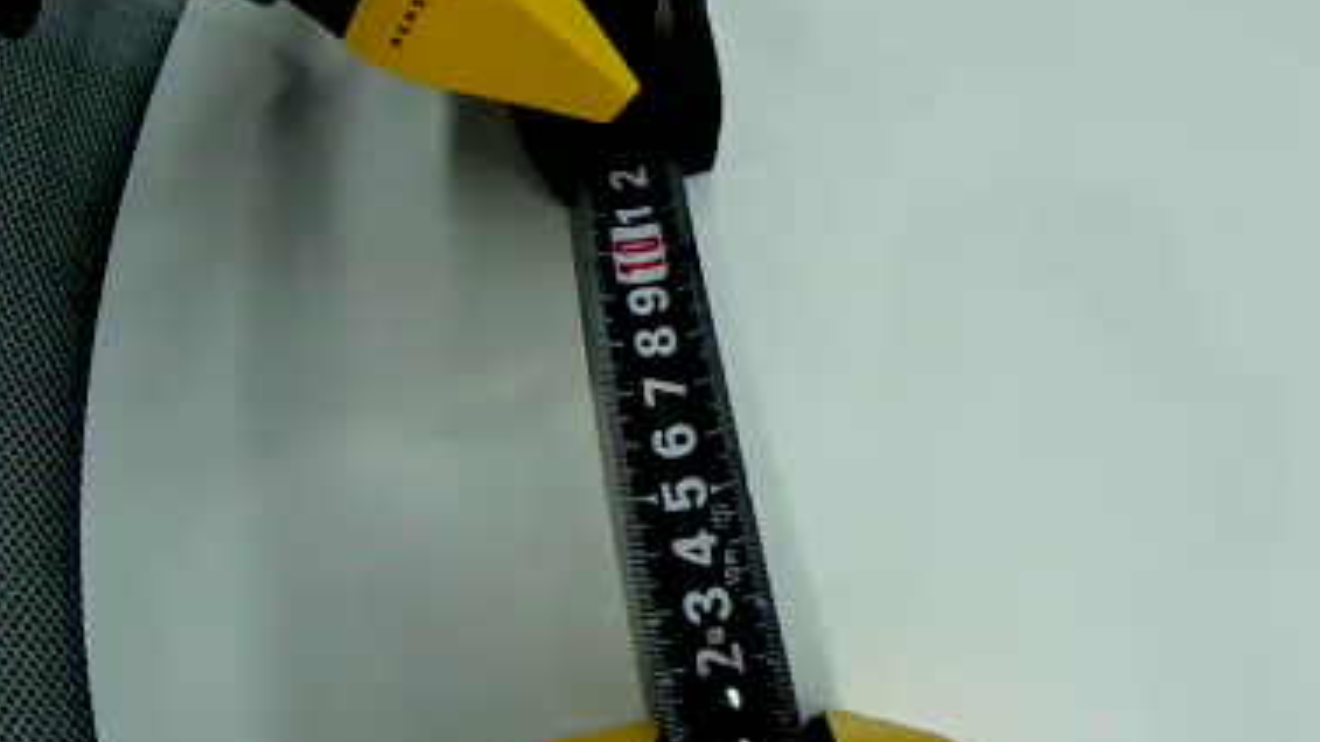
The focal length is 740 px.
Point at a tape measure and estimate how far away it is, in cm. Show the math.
Pixel: (705, 610)
Edges: (611, 491), (741, 463)
Span in the image = sqrt((741 - 611)**2 + (491 - 463)**2) = 133 px
Physical span ~ 2.3 cm
Depth = focal length * physical span / span in the image = 740 * 2.3 / 133 = 12.8 cm
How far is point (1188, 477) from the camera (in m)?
0.14
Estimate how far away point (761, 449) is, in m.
0.14
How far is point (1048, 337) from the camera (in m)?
0.15
